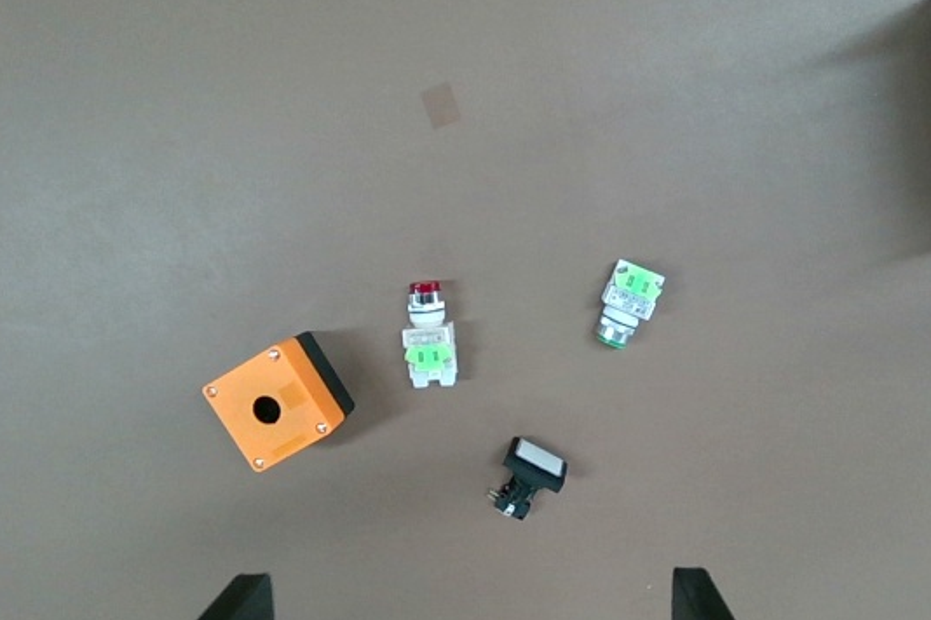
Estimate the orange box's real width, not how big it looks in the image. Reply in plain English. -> Best guess: 91 mm.
